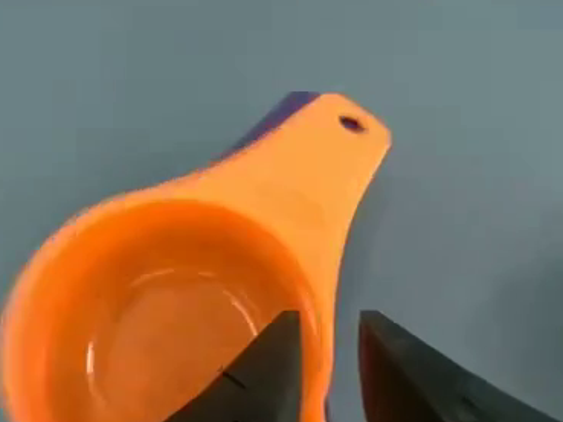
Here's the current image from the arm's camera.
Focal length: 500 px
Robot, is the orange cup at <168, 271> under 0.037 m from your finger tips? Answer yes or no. No.
